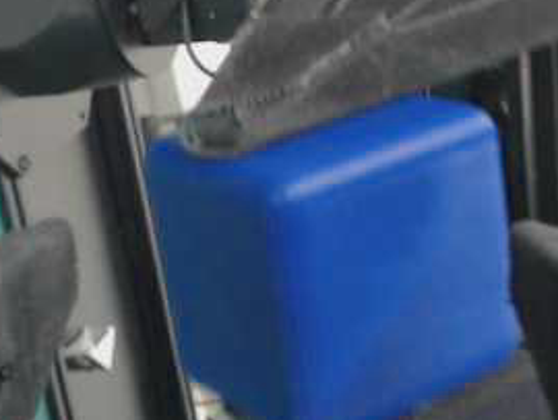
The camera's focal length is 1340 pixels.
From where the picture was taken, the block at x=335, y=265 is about 175 millimetres away.
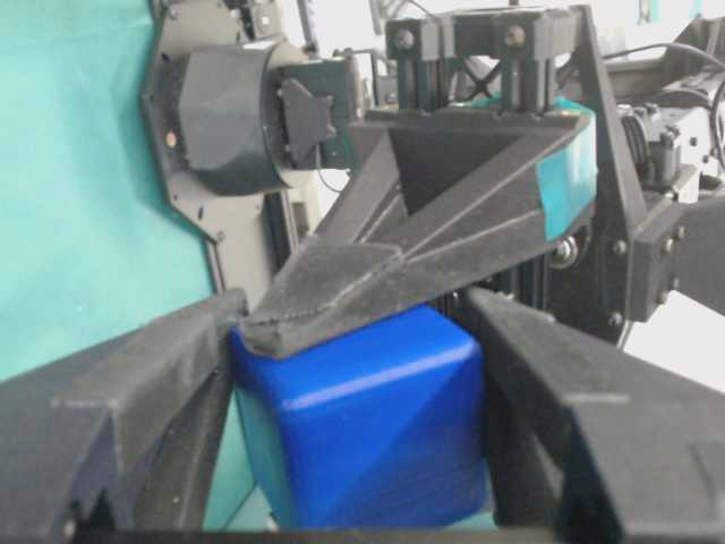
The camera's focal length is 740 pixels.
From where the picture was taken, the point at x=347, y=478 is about 124 millimetres away.
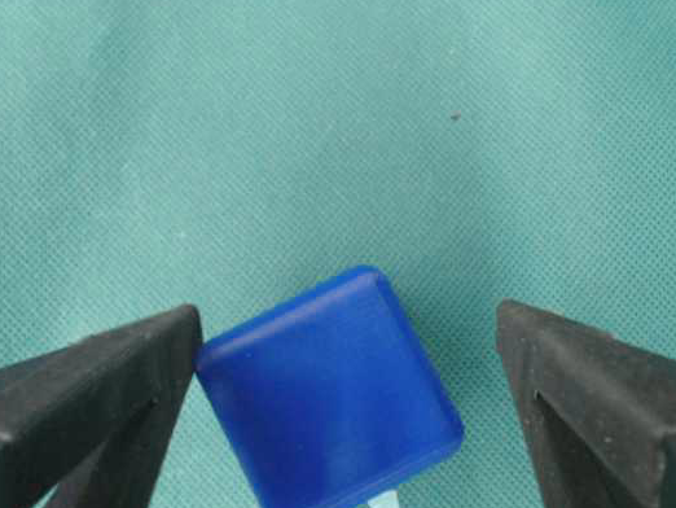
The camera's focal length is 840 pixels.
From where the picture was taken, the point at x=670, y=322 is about 192 millimetres away.
